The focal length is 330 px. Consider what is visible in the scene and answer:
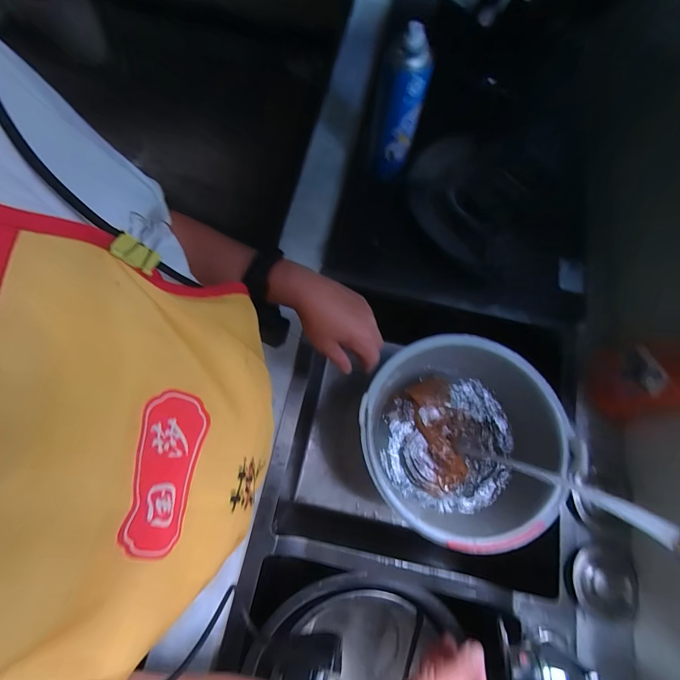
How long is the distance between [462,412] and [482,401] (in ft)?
0.144

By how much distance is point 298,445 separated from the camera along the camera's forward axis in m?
0.667

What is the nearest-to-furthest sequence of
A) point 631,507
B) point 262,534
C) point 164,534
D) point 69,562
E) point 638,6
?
1. point 69,562
2. point 164,534
3. point 631,507
4. point 262,534
5. point 638,6

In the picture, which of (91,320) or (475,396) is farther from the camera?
(475,396)

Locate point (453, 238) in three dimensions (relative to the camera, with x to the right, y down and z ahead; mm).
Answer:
(181, -161, 538)

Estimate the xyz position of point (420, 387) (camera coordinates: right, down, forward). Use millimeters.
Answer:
(142, 85, 592)

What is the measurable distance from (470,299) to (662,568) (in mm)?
417

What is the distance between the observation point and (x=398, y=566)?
1.497ft

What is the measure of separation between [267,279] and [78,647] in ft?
0.935

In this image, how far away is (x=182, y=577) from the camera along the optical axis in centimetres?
19.8

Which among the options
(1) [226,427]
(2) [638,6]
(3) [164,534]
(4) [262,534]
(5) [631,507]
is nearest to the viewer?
(3) [164,534]

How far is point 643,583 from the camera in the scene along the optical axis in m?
0.429

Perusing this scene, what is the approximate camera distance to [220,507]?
224 millimetres

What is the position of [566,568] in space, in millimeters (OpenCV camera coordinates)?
(302, 305, 452)

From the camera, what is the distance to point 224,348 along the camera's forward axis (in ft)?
0.754

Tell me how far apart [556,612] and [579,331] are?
395 mm

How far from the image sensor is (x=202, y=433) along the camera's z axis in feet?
0.689

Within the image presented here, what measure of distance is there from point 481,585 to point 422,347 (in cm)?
32.7

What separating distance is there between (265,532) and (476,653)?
0.857 feet

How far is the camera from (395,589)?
47.0 centimetres

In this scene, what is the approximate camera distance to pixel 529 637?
41.5cm

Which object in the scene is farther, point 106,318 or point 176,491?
point 176,491

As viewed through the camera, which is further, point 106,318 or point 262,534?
point 262,534
